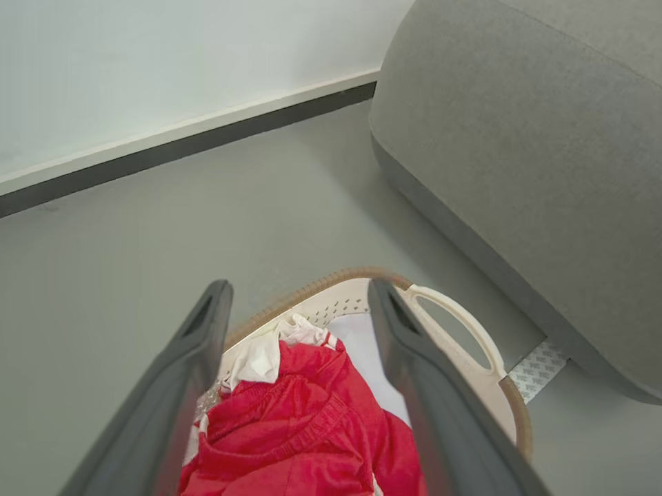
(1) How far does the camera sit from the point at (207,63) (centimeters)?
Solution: 55 centimetres
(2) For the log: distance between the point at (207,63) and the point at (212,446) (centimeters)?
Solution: 57 centimetres
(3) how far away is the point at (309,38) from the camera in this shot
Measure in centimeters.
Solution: 63 centimetres
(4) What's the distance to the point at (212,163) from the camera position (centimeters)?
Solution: 65 centimetres
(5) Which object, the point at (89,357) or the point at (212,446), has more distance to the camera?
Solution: The point at (89,357)
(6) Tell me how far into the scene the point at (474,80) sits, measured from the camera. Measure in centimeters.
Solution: 40 centimetres
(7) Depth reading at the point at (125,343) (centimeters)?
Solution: 42 centimetres
